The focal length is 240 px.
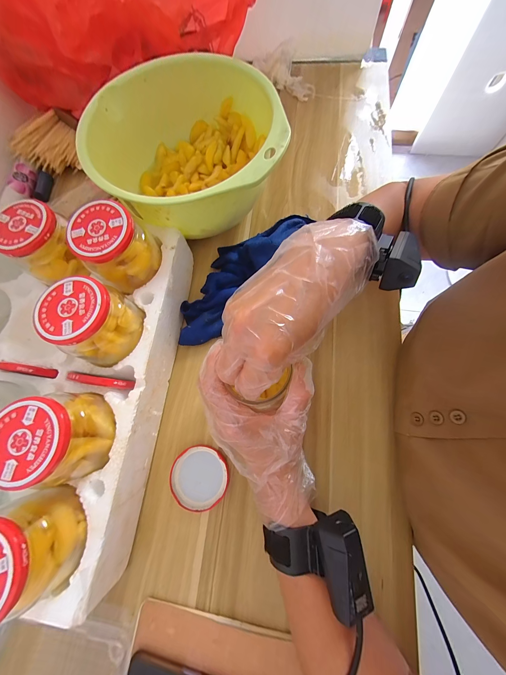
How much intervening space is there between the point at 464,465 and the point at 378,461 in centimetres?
9.3

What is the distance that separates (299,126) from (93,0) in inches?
13.29

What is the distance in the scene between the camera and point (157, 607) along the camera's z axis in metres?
0.262

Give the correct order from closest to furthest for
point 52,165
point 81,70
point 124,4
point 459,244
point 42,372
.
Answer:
point 459,244, point 42,372, point 124,4, point 81,70, point 52,165

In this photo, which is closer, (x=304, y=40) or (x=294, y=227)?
(x=294, y=227)

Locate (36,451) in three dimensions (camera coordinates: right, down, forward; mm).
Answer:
(-176, 92, 194)

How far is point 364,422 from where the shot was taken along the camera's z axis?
1.007 ft

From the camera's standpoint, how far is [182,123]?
16.22 inches

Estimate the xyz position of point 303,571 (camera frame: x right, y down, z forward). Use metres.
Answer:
(0.045, 0.206, 0.210)

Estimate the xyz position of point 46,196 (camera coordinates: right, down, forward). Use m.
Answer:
(-0.381, -0.261, 0.441)

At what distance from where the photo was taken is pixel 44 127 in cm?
42.2

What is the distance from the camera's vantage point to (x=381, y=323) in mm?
320

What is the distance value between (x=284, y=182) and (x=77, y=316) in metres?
0.391

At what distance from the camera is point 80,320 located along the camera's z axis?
0.733ft

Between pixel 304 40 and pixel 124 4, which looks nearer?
pixel 124 4

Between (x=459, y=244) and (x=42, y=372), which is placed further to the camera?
(x=42, y=372)

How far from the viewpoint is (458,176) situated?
23.0cm

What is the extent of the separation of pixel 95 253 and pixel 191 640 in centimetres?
41.7

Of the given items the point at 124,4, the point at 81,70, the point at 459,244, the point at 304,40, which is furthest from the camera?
the point at 304,40

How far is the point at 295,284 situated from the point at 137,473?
27.2 cm

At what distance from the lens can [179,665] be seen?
24.6cm

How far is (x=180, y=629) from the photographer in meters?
0.256

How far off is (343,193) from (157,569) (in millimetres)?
593
